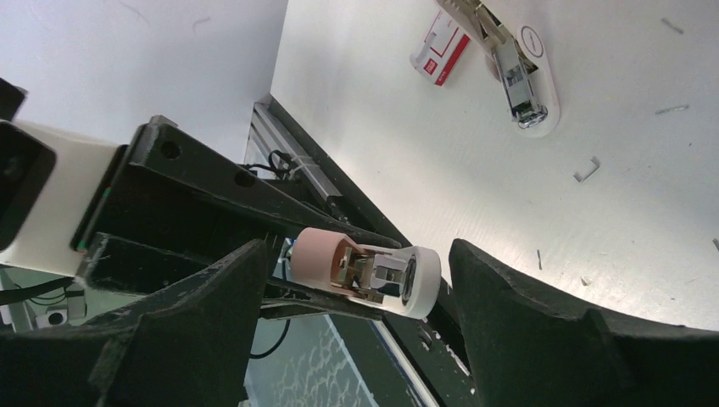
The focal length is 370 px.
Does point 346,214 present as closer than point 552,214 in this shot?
No

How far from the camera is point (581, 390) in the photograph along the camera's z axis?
63 millimetres

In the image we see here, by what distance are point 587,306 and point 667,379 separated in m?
0.036

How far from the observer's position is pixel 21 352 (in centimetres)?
4.3

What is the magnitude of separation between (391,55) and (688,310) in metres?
0.297

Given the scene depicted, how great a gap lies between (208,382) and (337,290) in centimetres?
7.3

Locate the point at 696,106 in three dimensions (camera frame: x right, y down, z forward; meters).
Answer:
(0.151, -0.044, 0.163)

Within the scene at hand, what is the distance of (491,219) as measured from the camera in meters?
0.255

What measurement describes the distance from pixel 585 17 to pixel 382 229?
0.234 m

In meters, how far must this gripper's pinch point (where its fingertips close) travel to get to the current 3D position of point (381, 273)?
0.016

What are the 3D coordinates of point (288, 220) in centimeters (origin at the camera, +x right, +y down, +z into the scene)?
(-3.5, 0.8, 17.0)

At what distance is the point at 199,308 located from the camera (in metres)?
0.084

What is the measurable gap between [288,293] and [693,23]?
0.221 meters

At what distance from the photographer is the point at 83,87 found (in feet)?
1.889

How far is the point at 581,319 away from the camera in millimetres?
70

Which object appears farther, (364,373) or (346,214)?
(346,214)

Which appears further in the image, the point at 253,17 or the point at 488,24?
the point at 253,17

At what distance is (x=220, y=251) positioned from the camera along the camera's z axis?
0.574 feet

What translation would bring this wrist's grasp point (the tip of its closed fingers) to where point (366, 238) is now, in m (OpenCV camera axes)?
(0.004, 0.000, 0.025)

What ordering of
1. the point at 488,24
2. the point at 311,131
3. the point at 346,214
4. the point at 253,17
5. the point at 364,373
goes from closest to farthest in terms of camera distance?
1. the point at 488,24
2. the point at 364,373
3. the point at 346,214
4. the point at 311,131
5. the point at 253,17

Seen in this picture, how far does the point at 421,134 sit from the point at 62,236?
25.3 centimetres

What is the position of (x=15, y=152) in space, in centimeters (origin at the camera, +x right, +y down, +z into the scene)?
(-12.4, -1.8, 12.9)

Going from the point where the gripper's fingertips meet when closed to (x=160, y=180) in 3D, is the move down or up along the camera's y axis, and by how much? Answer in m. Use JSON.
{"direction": "up", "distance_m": 0.027}

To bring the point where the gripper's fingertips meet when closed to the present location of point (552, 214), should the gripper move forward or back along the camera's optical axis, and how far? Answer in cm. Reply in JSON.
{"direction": "forward", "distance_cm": 6.9}

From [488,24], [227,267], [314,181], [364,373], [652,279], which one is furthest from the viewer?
[314,181]

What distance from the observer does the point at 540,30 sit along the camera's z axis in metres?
0.226

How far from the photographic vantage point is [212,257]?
0.172 m
